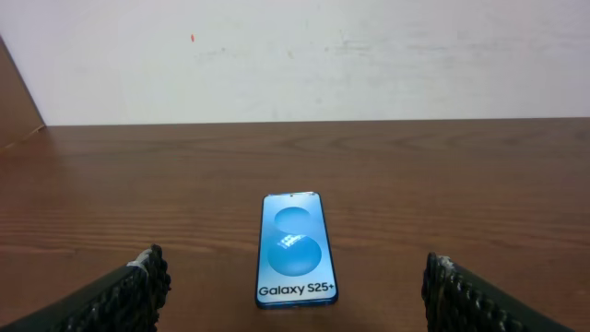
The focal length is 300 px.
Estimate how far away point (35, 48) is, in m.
0.552
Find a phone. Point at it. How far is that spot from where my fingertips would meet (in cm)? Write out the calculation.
Where the fingertips would meet: pixel (294, 272), depth ~ 9.5 cm
Phone: pixel (296, 276), depth ~ 28.4 cm
Ahead = object depth - fingertip depth = 28.4 - 9.5 = 18.9 cm
Right of the fingertips ~ 0.0 cm
Down from the fingertips ~ 7.1 cm
Total distance = sqrt(ahead**2 + right**2 + down**2) = sqrt(18.9**2 + 0.0**2 + 7.1**2) = 20.2 cm
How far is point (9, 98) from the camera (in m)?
0.564
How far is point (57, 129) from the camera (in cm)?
61.9
